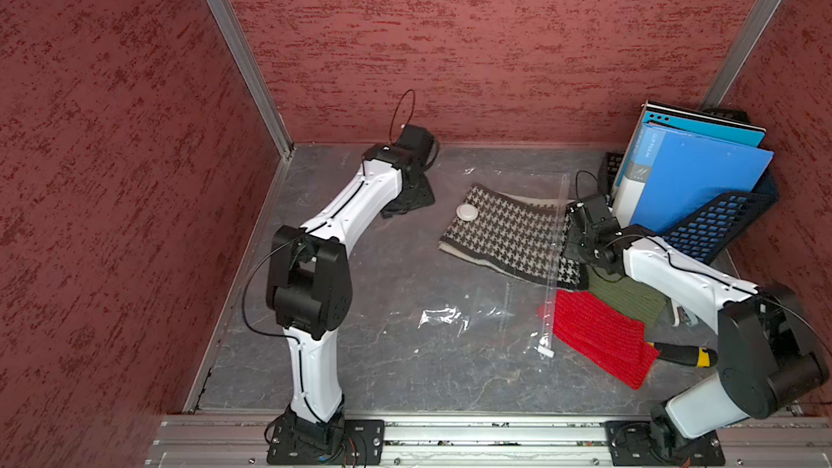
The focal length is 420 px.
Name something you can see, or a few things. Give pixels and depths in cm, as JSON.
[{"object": "teal notebook", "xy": [675, 116], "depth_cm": 87.8}, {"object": "aluminium front rail", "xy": [415, 444], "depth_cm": 76.5}]
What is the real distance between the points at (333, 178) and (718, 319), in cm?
96.3
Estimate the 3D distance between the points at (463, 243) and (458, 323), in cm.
19.1
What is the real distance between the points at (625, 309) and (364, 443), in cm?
58.4
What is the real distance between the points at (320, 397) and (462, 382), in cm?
30.2
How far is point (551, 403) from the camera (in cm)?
80.3
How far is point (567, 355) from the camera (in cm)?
86.0
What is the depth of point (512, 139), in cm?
124.4
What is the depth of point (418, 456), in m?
0.742
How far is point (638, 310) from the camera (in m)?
0.904
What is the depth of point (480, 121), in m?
1.186
